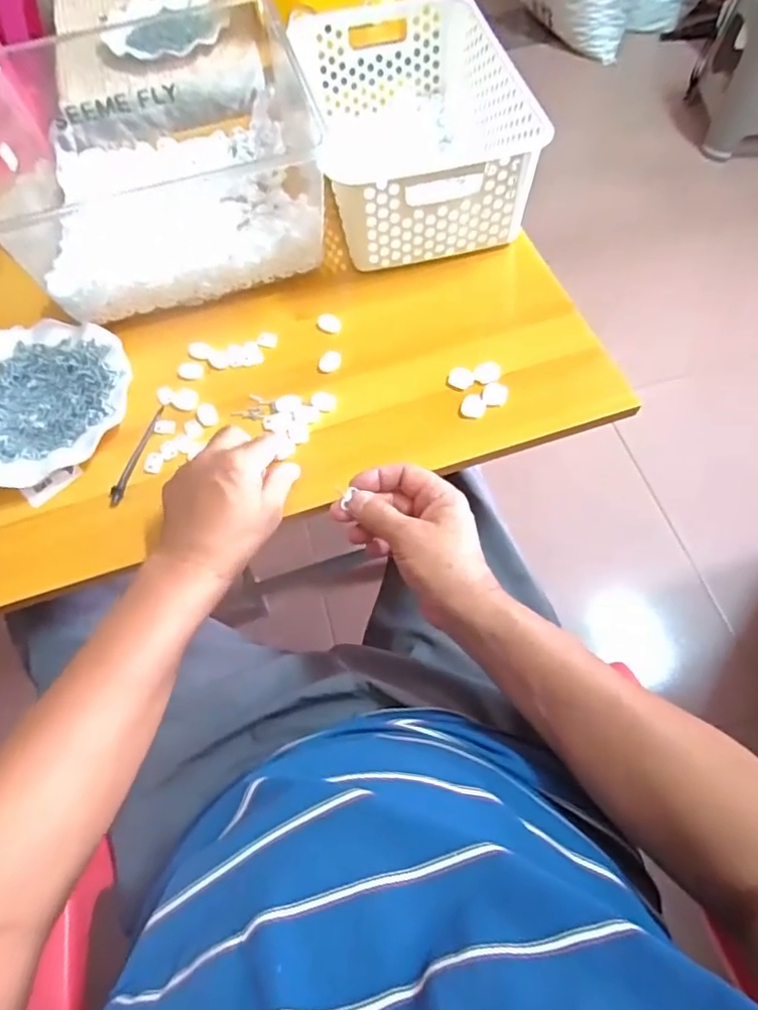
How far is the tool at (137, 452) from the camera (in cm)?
52.5
